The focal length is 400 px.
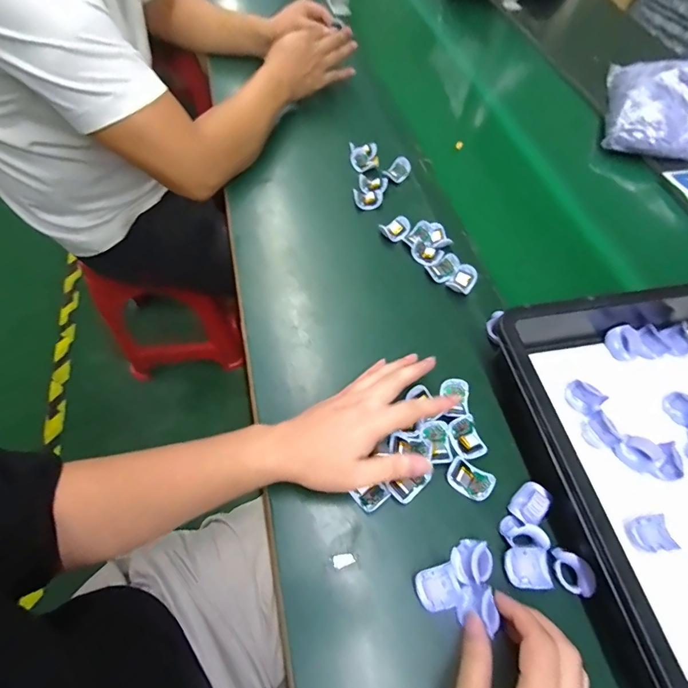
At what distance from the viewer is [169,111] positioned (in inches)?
20.48

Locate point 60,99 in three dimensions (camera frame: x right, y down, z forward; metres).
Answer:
(-0.334, -0.289, 0.472)

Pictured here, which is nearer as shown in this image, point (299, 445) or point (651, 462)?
point (299, 445)

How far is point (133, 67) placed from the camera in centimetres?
48.2

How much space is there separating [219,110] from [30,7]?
0.739 feet

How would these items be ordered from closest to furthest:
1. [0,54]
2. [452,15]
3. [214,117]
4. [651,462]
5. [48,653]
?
[48,653] → [651,462] → [0,54] → [214,117] → [452,15]

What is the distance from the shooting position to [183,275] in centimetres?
95.7

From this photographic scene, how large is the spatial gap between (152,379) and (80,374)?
9.65 inches

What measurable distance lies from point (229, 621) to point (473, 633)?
0.274 m

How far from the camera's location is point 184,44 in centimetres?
84.4

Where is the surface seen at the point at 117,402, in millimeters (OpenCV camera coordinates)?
(-673, 174, 1185)

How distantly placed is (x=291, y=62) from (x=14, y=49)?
394 millimetres

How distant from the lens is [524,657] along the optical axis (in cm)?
28.9

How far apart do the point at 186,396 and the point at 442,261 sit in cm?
92.7

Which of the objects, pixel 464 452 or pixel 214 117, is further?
pixel 214 117

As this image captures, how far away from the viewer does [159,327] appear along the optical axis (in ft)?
4.308

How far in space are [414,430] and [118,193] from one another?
0.662m

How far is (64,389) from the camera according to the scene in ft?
3.956

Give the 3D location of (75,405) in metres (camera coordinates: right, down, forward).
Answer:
(-0.800, 0.183, 1.192)

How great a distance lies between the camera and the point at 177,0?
2.556 feet

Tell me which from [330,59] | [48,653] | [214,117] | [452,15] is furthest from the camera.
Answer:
[452,15]

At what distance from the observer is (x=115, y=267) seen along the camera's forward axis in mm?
891

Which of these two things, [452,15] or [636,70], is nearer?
[636,70]
